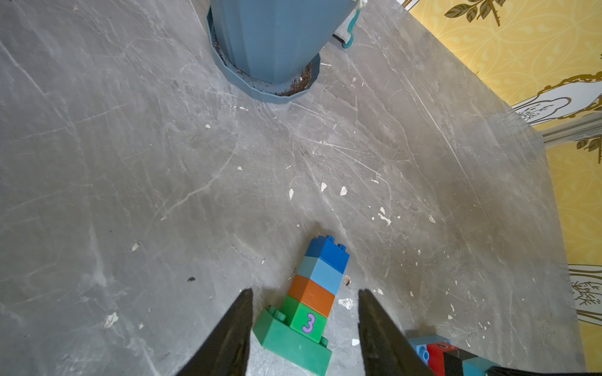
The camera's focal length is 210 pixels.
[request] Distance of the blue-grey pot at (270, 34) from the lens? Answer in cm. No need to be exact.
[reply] 17 cm.
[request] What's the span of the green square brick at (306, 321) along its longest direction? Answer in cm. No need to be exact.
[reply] 4 cm.
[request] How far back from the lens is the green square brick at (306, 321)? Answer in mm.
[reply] 176 mm.
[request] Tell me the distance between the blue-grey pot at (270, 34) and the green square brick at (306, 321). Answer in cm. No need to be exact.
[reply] 22 cm.
